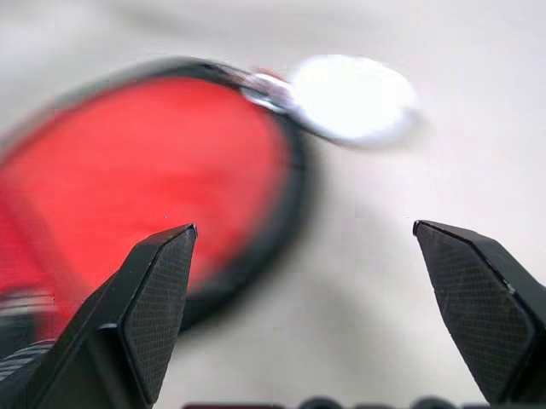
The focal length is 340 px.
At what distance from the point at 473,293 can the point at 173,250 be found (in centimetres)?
7.1

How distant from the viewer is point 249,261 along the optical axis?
6.46 inches

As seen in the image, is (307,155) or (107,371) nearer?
(107,371)

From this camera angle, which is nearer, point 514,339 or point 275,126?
point 514,339

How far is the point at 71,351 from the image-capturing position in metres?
0.055

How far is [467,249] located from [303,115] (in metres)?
0.162

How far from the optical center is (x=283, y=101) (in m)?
0.225

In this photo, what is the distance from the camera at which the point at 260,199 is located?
0.604ft

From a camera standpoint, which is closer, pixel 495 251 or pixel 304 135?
pixel 495 251

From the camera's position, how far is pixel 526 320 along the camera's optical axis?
5.9 cm

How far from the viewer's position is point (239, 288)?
0.156 m

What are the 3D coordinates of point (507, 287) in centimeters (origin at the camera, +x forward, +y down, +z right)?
(6.5, 1.6, 4.6)

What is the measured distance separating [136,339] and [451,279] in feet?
0.243

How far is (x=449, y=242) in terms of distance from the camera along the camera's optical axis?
0.086 metres

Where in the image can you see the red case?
[145,187]

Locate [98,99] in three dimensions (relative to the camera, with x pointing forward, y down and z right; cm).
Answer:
(23.8, -7.5, -12.1)

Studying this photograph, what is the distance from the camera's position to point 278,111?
8.70 inches

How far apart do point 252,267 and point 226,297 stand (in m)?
0.019
